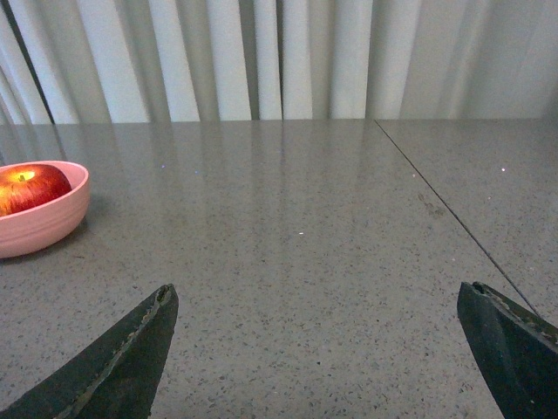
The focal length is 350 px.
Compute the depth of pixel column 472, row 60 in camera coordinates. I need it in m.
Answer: ~0.70 m
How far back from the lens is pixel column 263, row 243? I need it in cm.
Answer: ~34 cm
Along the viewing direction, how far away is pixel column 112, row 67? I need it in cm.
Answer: ~68 cm
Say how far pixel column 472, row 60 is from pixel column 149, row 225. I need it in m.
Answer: ~0.71 m
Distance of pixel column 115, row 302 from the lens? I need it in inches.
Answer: ~11 in
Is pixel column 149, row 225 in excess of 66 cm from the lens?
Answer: no
